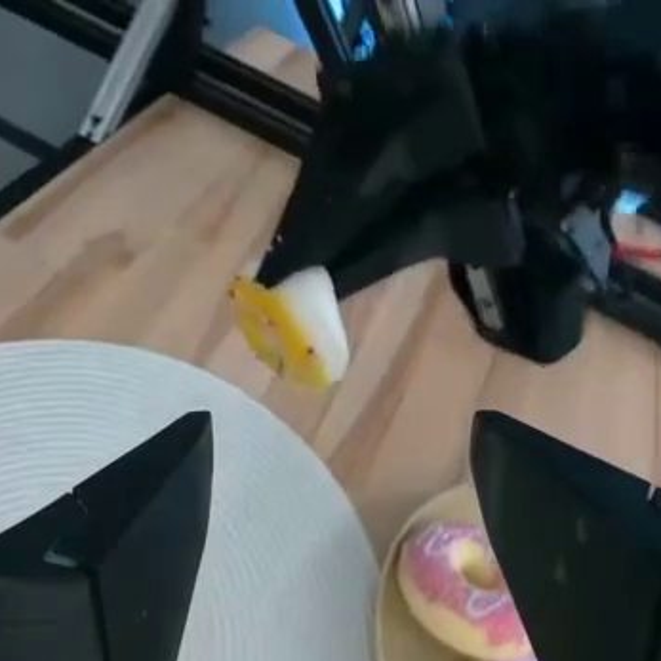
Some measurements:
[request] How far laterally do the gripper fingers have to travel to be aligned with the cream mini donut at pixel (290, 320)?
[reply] left 0.5 inches
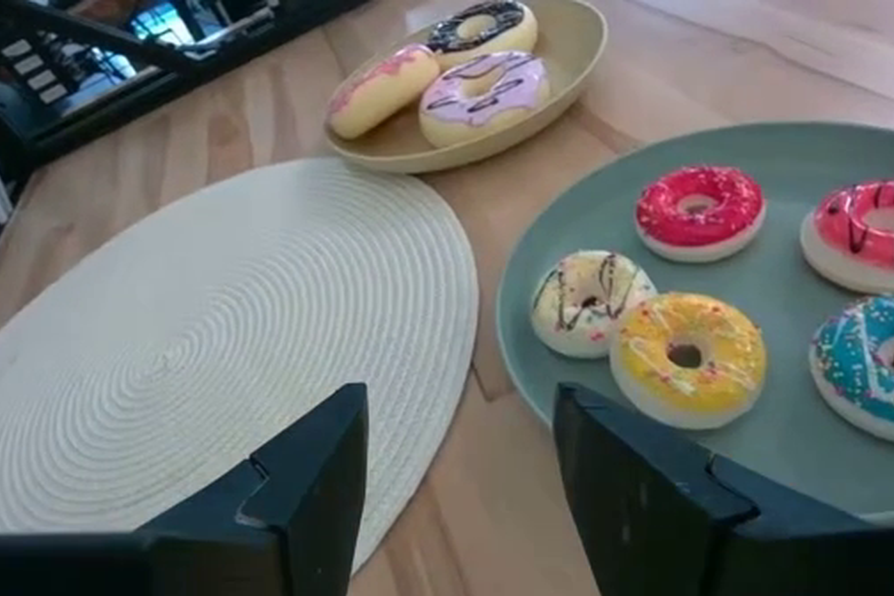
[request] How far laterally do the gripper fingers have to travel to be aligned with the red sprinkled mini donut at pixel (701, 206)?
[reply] right 4.2 inches
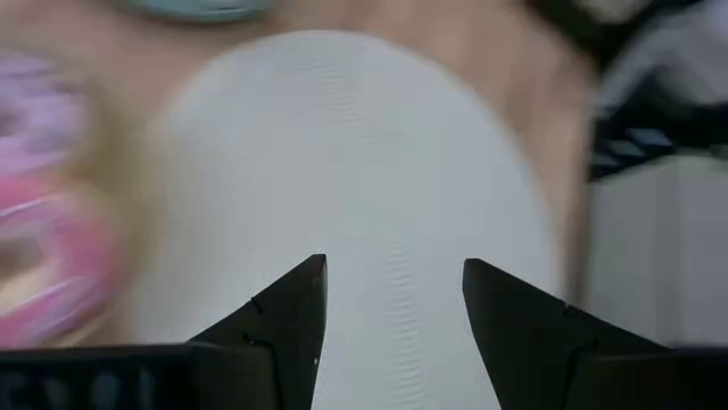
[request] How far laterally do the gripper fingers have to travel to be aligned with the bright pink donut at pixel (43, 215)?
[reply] left 6.5 inches
